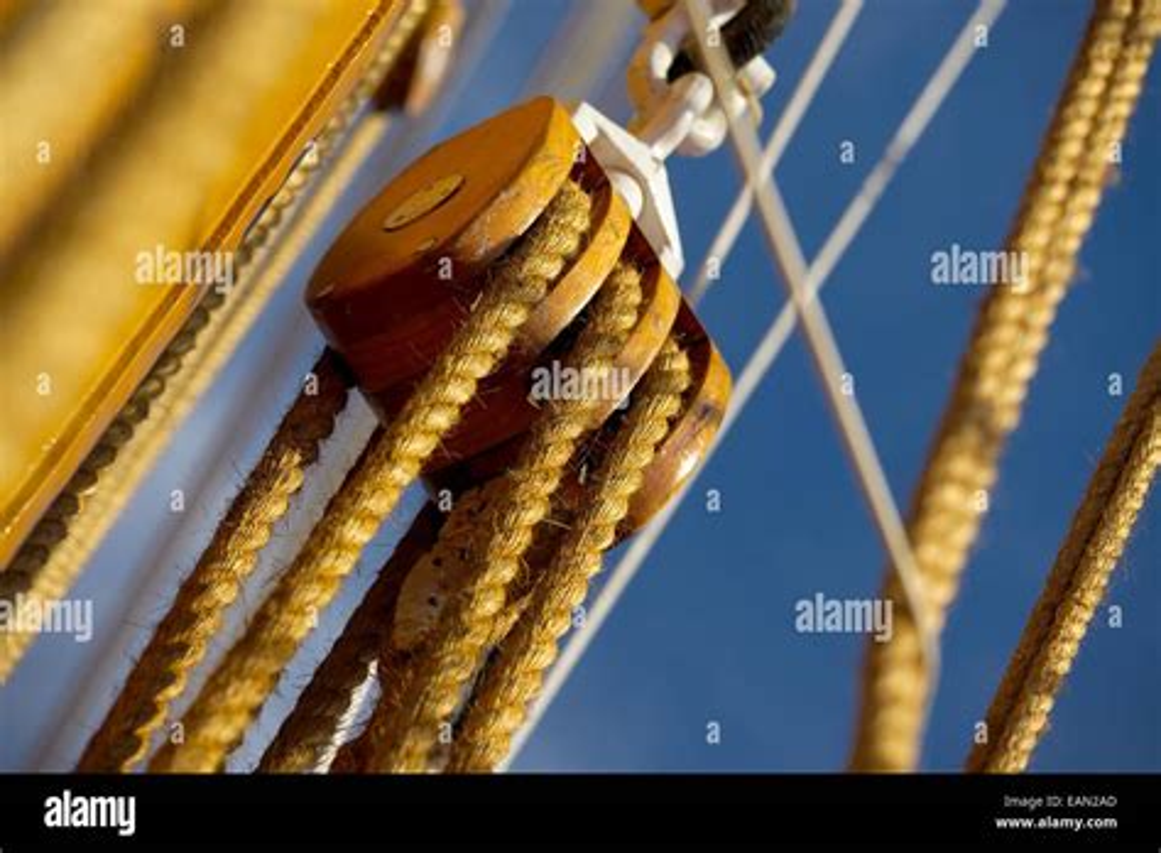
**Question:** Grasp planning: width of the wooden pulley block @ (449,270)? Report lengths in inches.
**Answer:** 7.1 in

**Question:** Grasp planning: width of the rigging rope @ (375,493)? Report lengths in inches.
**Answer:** 0.8 in

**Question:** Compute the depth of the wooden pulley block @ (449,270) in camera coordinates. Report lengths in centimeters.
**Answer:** 119.0 cm

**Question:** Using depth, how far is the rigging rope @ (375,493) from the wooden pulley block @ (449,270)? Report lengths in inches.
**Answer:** 4.6 in

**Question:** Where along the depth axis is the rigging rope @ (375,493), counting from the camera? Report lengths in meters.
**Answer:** 1.127 m

